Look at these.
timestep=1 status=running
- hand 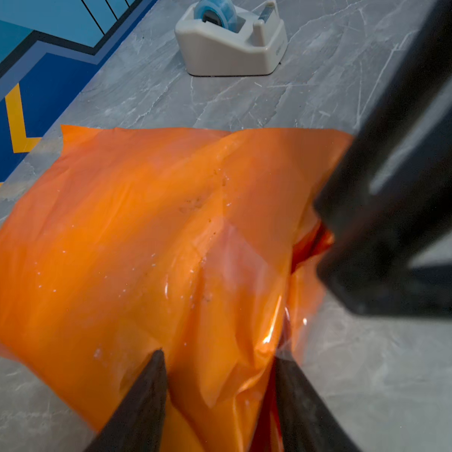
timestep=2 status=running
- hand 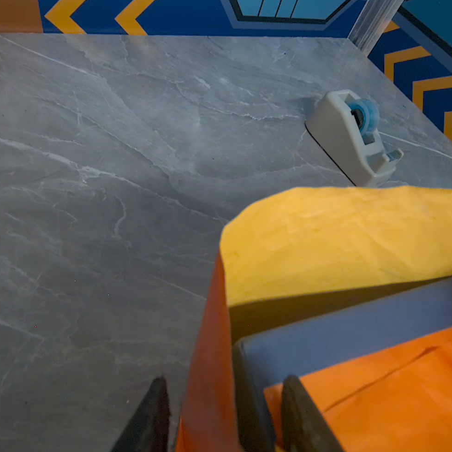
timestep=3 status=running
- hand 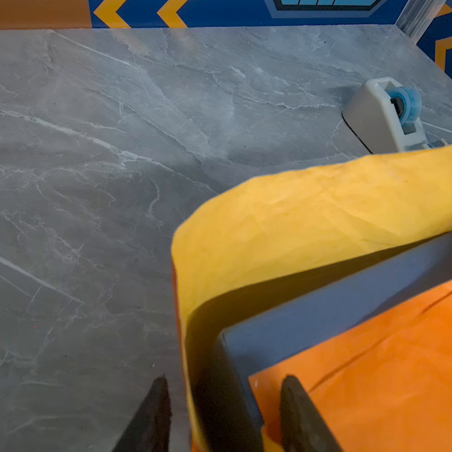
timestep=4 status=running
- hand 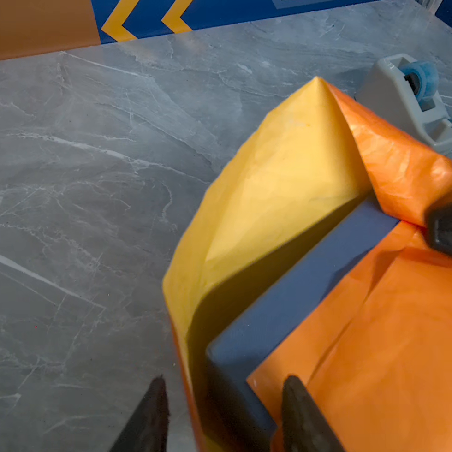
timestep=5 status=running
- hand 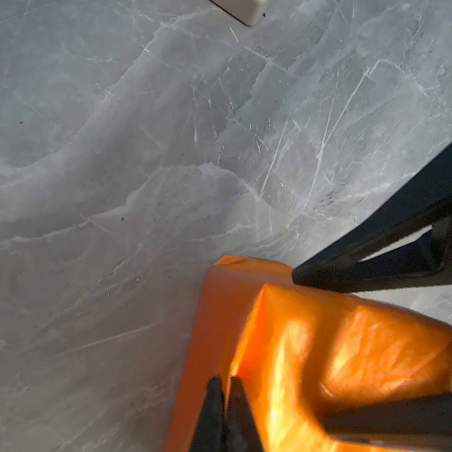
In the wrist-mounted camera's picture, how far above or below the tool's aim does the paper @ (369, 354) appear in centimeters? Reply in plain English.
Go 0.2 cm up.

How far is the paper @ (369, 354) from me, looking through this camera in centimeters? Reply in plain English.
10.5 cm from the camera.

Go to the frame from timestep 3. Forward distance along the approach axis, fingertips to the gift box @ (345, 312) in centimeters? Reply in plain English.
2.7 cm ahead.

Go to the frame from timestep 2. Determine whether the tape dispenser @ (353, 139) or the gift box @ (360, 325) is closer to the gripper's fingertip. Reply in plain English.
Closer one's the gift box.

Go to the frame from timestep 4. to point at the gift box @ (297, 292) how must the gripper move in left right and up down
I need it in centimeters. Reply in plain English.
2.8 cm to the right and 1.3 cm up.

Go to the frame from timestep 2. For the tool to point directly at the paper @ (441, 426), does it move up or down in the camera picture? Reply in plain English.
Shift down, then it points at the paper @ (441, 426).

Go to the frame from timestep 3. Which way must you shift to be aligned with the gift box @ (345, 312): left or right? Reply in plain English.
I'd say right.

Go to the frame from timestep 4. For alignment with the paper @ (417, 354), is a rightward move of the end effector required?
Yes

